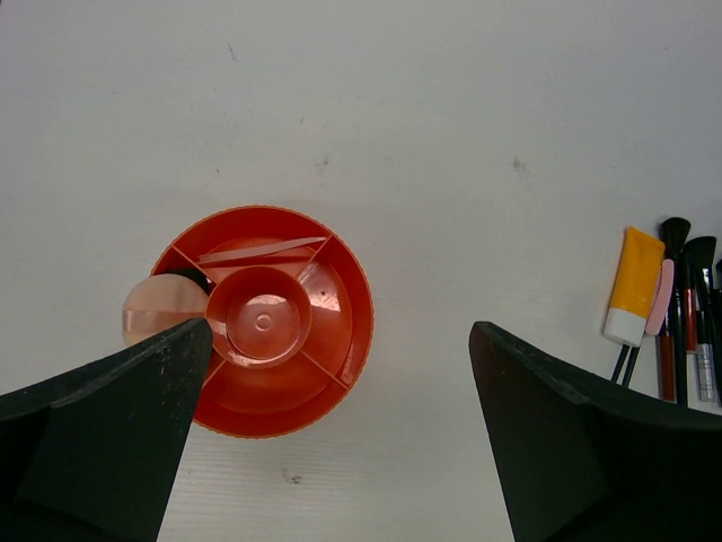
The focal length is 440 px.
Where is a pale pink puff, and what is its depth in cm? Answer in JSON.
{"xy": [156, 311], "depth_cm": 25.7}
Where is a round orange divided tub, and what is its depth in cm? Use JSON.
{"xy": [339, 339], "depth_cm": 30.5}
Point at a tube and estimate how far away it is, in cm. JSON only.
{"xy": [632, 288], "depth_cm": 41.7}
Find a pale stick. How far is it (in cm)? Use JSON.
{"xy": [265, 251], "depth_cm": 30.3}
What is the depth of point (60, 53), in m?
0.374
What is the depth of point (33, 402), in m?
0.077
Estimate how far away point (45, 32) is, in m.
0.374
